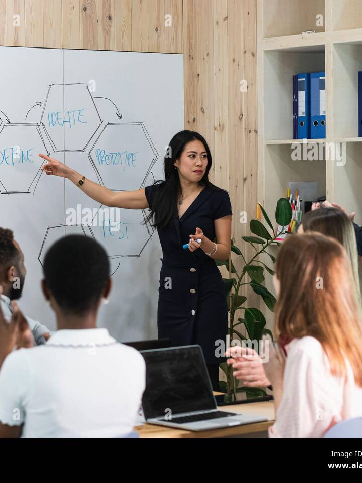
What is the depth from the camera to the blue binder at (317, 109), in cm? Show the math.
Edge pixels: (317, 72), (317, 139)
True size across the line of sight ≈ 37.3 cm
Size in the image = 139 - 72 = 67 px
Focal length ≈ 780 px
Distance from the camera = focal length * true size / size in the image = 780 * 37.3 / 67 = 434.2 cm
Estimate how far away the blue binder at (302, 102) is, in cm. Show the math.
Edge pixels: (301, 73), (301, 139)
True size across the line of sight ≈ 37.8 cm
Size in the image = 139 - 73 = 66 px
Distance from the camera = focal length * true size / size in the image = 780 * 37.8 / 66 = 446.7 cm
